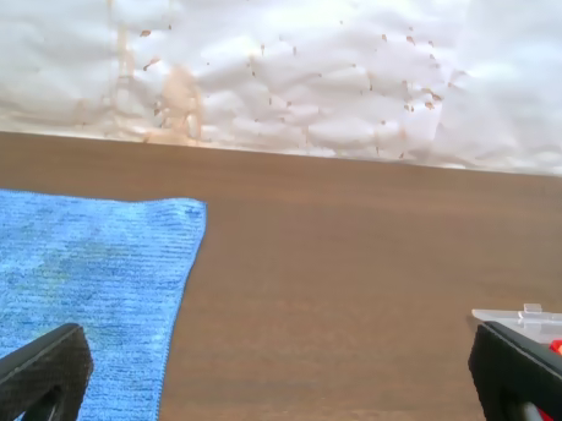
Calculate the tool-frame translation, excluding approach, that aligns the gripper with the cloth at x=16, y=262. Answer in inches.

Left: 9.6in and down: 5.2in.

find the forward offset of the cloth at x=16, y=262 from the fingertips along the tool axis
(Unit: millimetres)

~206mm.

